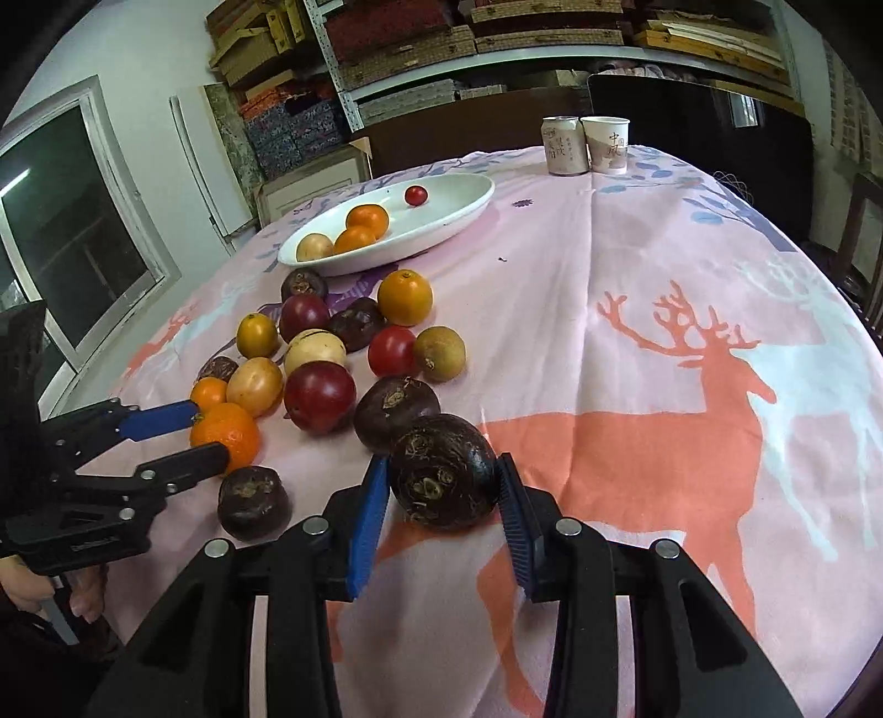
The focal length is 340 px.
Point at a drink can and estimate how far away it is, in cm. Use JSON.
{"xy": [562, 133], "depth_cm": 36.6}
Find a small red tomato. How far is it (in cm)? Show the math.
Position in the image: (391, 350)
Endpoints: (368, 350), (413, 350)
Apparent span = 413 − 368 = 45 px
True span ≈ 2.6 cm
Depth = focal length × true span ÷ apparent span = 340 × 2.6 ÷ 45 = 19.6 cm
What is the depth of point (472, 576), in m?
0.105
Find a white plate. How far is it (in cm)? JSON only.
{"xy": [458, 198], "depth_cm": 38.1}
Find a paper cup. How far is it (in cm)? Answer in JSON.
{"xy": [605, 133], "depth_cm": 33.8}
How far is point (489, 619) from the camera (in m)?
0.091
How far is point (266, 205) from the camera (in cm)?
132.3
